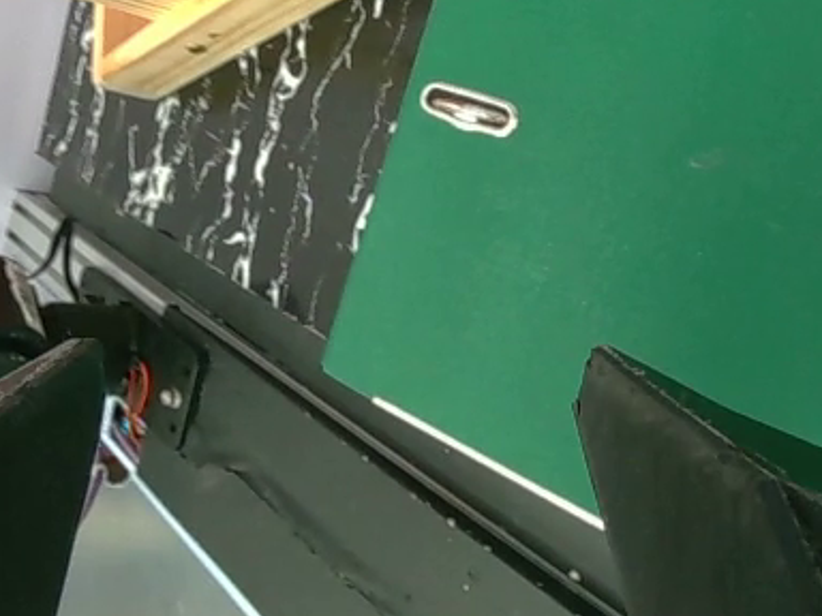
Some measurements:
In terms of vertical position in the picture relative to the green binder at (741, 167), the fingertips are further down.
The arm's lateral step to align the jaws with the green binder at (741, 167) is 12 centimetres right.
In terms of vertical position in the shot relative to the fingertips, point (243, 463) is further down.
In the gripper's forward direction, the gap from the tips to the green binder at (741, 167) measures 10 centimetres.
